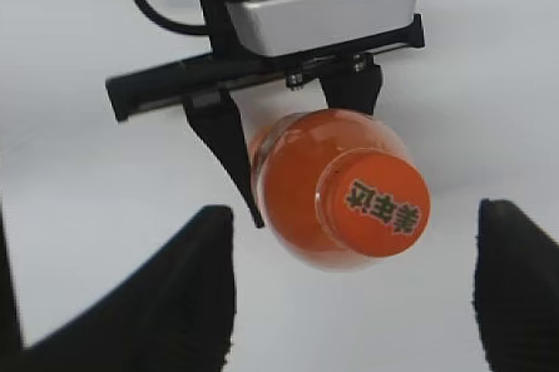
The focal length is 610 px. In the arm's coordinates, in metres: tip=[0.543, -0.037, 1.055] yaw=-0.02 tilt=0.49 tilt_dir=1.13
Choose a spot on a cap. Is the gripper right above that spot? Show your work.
Cap: pixel (375, 199)
Going straight down, the gripper lands at: (310, 211)
Gap right in the image ≈ 0.016 m
Gap up in the image ≈ 0.004 m
Image right, in the arm's axes = (cos(yaw), sin(yaw)) = (cos(-0.02), sin(-0.02)) = (1.000, -0.020)
Image up, in the arm's axes = (-sin(yaw), cos(yaw)) = (0.020, 1.000)
Move = gap right × image right + gap up × image up = 0.016 × (1.000, -0.020) + 0.004 × (0.020, 1.000) = (0.016, 0.004) m
Target = tip + move = (0.543, -0.037) + (0.016, 0.004) = (0.559, -0.033) m
Distance to move = √(0.016² + 0.004²) = 0.016 m
Lined up (within 0.02 m)? 0.016 < 0.02, so yes
